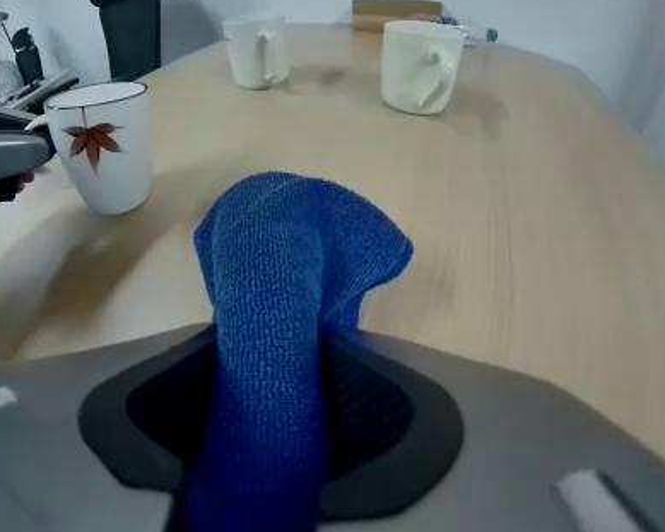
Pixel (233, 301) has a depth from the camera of 8.9 cm.
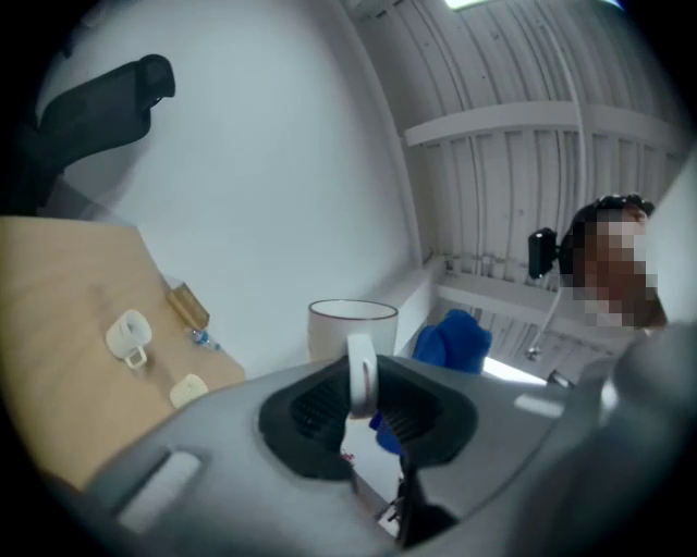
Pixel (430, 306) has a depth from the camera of 182.7 cm.
